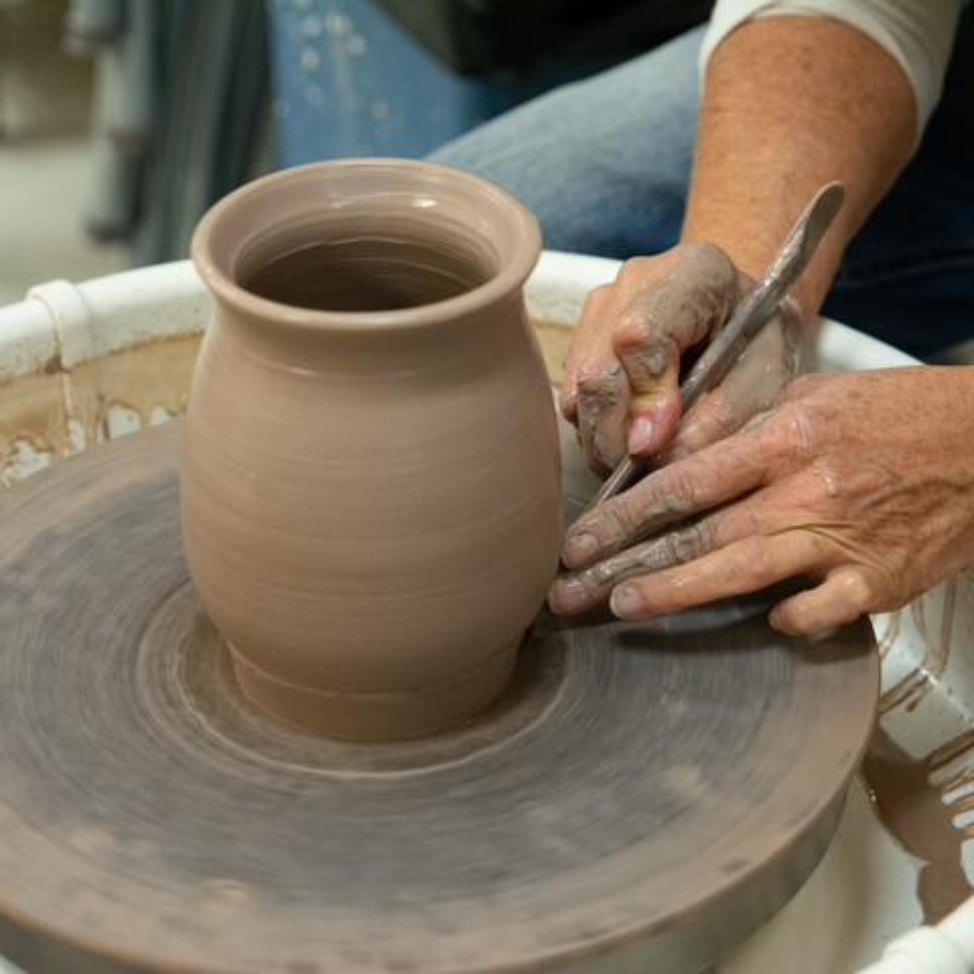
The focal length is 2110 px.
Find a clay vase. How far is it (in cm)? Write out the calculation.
Position in the image: (372, 443)
Edge pixels: (364, 163), (376, 735)
Span in pixels = √((376 - 364)² + (735 - 163)²) = 572 px
Physical span ≈ 19.5 cm
Distance from the camera = focal length · physical span / span in pixels = 2110 · 19.5 / 572 = 71.9 cm
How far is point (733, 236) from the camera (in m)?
0.967
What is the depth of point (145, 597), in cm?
81.1
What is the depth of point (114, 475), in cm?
87.2
